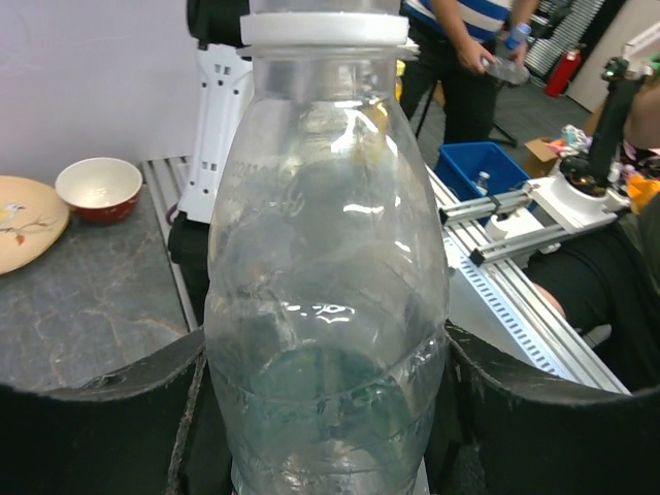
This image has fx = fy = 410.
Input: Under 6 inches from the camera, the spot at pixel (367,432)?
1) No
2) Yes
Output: 2
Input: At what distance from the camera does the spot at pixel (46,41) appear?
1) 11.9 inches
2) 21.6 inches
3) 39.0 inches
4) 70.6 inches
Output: 2
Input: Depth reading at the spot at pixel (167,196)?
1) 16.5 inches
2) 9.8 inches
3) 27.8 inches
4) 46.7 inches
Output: 3
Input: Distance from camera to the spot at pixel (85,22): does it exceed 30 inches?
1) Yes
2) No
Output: 2
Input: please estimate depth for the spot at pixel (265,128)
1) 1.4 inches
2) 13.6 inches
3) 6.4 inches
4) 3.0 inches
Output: 4
